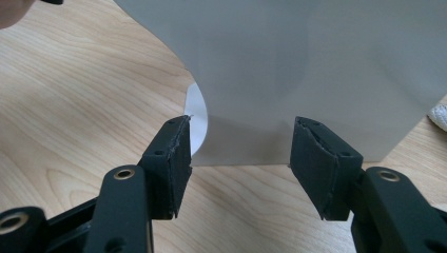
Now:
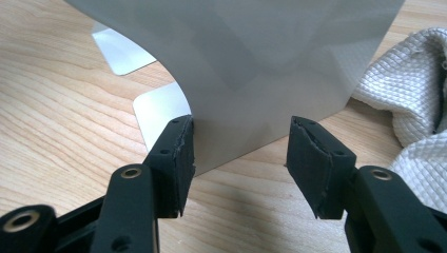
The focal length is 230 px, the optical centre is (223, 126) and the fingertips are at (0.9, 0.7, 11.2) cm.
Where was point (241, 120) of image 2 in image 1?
[374, 154]
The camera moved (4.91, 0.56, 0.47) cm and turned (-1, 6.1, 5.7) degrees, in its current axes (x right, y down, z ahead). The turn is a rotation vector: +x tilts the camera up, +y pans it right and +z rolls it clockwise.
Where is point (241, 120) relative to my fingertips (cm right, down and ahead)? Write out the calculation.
In image 1: (374, 154)
Lens distortion: small
With the camera's turn undone = (374, 154) rotated by (1, -6.1, -5.7) degrees = (343, 135)
Shift in x = 343 − 241 = 102 px
Pixels from centre = 343 − 223 = 120 px
Depth = (focal length × move right − pixels from centre × move ahead) ÷ shift = (230 × 4.91 − 120 × 0.47) ÷ 102 = (1129.3 − 56.4) ÷ 102 = 1072.9 ÷ 102 = 10.5 cm
Right of the camera = (x − centre x) × depth ÷ focal length = (241 − 223) × 10.5 ÷ 230 = 0.8 cm
Down from the camera = (y − centre y) × depth ÷ focal length = (120 − 126) × 10.5 ÷ 230 = -0.3 cm
Offset = (right, down, depth) − fingertips = (0.8, -0.3, 10.5) − (0.9, 0.7, 11.2) = (-0.1, -1.0, -0.7) cm
Between the fingers? maybe
